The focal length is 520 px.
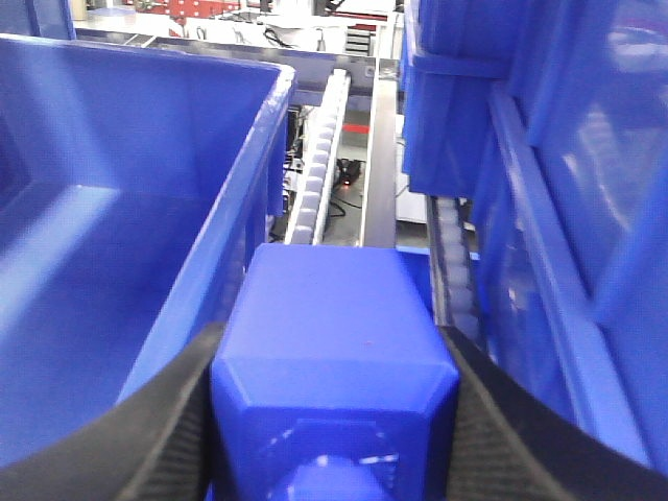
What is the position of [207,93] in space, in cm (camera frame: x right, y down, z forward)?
(-13.0, -14.5, 53.4)

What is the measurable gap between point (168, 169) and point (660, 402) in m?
0.52

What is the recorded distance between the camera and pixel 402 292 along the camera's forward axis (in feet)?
0.41

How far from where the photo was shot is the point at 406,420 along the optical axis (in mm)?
89

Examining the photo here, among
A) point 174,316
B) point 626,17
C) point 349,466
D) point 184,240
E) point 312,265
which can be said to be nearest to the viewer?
point 349,466

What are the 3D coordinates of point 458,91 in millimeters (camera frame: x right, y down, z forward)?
(136, -154, 559)

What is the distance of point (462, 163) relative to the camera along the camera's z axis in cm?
61.3

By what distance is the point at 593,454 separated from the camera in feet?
0.23

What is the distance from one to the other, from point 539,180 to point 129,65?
404 millimetres

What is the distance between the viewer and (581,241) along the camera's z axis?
1.042 ft

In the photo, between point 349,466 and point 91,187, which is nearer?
point 349,466

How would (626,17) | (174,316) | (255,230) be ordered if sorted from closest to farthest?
1. (174,316)
2. (626,17)
3. (255,230)

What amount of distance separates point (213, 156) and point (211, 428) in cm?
50.9

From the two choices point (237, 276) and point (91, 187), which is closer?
point (237, 276)

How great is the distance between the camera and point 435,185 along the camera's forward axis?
2.091 ft

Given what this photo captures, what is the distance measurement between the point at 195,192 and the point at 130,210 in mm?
74

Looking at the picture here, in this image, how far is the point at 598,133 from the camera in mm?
311

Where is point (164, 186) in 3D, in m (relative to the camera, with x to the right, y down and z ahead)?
(-0.198, -0.056, 0.608)

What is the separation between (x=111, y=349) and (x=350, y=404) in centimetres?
39.4

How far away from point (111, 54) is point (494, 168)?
15.85 inches

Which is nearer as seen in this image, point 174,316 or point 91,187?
point 174,316

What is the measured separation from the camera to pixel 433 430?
9.1 centimetres

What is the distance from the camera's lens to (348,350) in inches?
3.78
